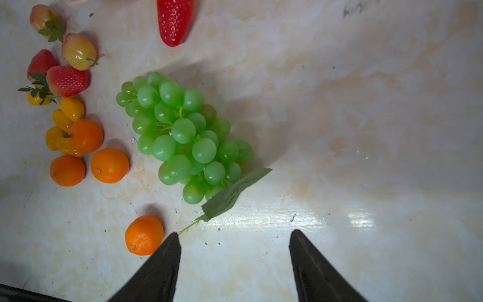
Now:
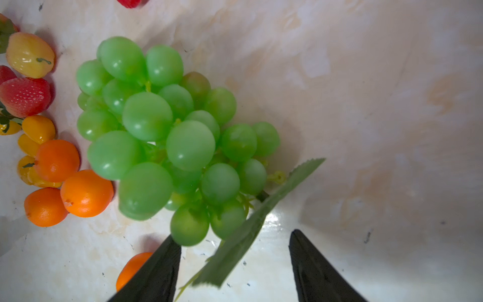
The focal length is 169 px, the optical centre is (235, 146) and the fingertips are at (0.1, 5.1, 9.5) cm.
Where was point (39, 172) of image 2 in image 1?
[72, 143]
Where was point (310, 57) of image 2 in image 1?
[277, 110]
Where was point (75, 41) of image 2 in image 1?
[118, 50]
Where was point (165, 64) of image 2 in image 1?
[194, 100]
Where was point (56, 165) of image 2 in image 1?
[86, 140]
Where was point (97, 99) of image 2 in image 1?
[145, 108]
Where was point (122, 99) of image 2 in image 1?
[165, 114]
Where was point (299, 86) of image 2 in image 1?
[268, 125]
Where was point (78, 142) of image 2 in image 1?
[103, 125]
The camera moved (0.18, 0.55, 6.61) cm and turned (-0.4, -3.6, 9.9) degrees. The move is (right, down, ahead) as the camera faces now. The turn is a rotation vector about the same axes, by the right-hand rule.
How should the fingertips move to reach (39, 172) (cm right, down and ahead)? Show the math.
Same point in image 1: (72, 143)
Lens distortion: small
Corrected for the turn = (72, 143) rotated by (0.4, 3.6, -9.9) degrees = (93, 168)
Shift in x = 93 - 39 = 54 px
Pixels from centre = 93 - 235 = -142 px
Depth = (focal length * move right - pixels from centre * move ahead) / shift = (169 * 0.18 - (-142) * 6.61) / 54 = (30.42 - (-938.62)) / 54 = 969.04 / 54 = 17.9 cm
Right of the camera: about -20.8 cm
Down from the camera: about 2.6 cm
From the fingertips = (right, down, depth) - fingertips = (-20.8, 2.6, 17.9) - (0.1, 5.1, 9.5) = (-20.9, -2.5, 8.4) cm
Is that point where the fingertips would close? no
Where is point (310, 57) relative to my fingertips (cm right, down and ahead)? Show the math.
Same point in image 1: (277, 110)
Lens distortion: small
Corrected for the turn = (277, 110) rotated by (0.4, 3.6, -9.9) degrees = (281, 100)
Shift in y = 100 - 57 = 43 px
Pixels from centre = 100 - 146 = -46 px
Depth = (focal length * move down - pixels from centre * move ahead) / shift = (169 * 0.55 - (-46) * 6.61) / 43 = (92.95 - (-304.06)) / 43 = 397.01 / 43 = 9.2 cm
Right of the camera: about 4.1 cm
Down from the camera: about -4.5 cm
From the fingertips = (right, down, depth) - fingertips = (4.1, -4.5, 9.2) - (0.1, 5.1, 9.5) = (4.0, -9.6, -0.3) cm
Is that point where the fingertips would close? no
